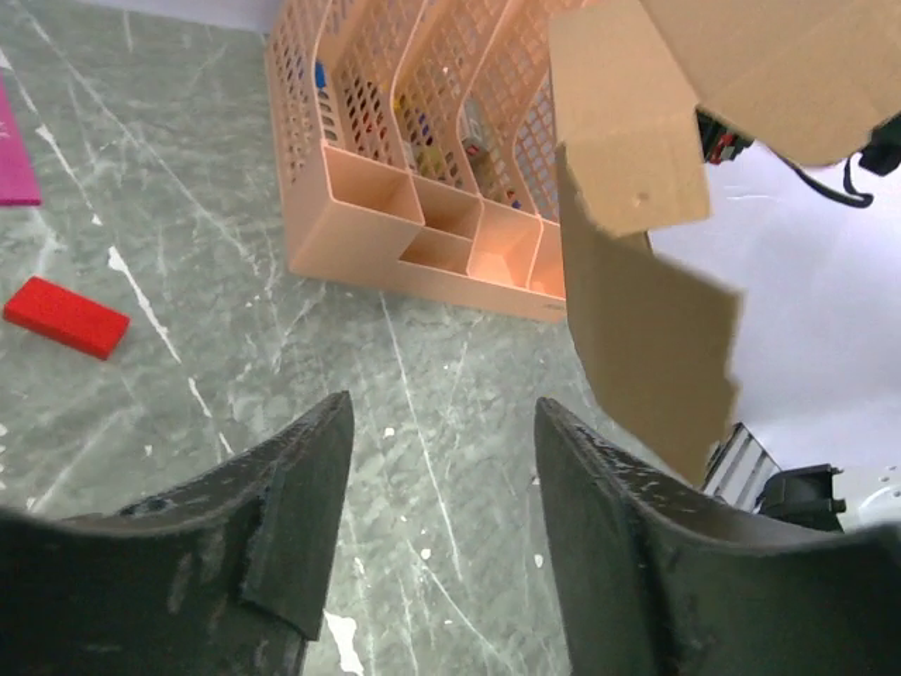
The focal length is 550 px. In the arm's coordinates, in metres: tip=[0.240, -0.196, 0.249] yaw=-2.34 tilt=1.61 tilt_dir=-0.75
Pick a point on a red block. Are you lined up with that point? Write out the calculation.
Red block: at (45, 309)
Going straight down, the gripper lands at: (218, 622)
Offset right in the picture ≈ -0.149 m
Offset up in the picture ≈ 0.142 m
Picture right, in the arm's axes = (cos(yaw), sin(yaw)) = (cos(-2.34), sin(-2.34)) = (-0.696, -0.718)
Picture up, in the arm's axes = (-sin(yaw), cos(yaw)) = (0.718, -0.696)
Move = offset right × picture right + offset up × picture up = -0.149 × (-0.696, -0.718) + 0.142 × (0.718, -0.696) = (0.206, 0.008) m
Goal = tip + move = (0.240, -0.196) + (0.206, 0.008) = (0.446, -0.188) m
Distance to move = √(0.206² + 0.008²) = 0.206 m
Lined up (within 0.02 m)? 0.206 ≥ 0.02, so no
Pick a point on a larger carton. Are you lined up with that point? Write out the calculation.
Larger carton: at (798, 73)
Going straight down, the gripper lands at: (218, 622)
Offset right in the picture ≈ 0.057 m
Offset up in the picture ≈ 0.085 m
Picture right, in the arm's axes = (cos(yaw), sin(yaw)) = (cos(-2.34), sin(-2.34)) = (-0.696, -0.718)
Picture up, in the arm's axes = (-sin(yaw), cos(yaw)) = (0.718, -0.696)
Move = offset right × picture right + offset up × picture up = 0.057 × (-0.696, -0.718) + 0.085 × (0.718, -0.696) = (0.021, -0.100) m
Goal = tip + move = (0.240, -0.196) + (0.021, -0.100) = (0.261, -0.296) m
Distance to move = √(0.021² + (-0.100)²) = 0.102 m
Lined up (within 0.02 m)? 0.102 ≥ 0.02, so no
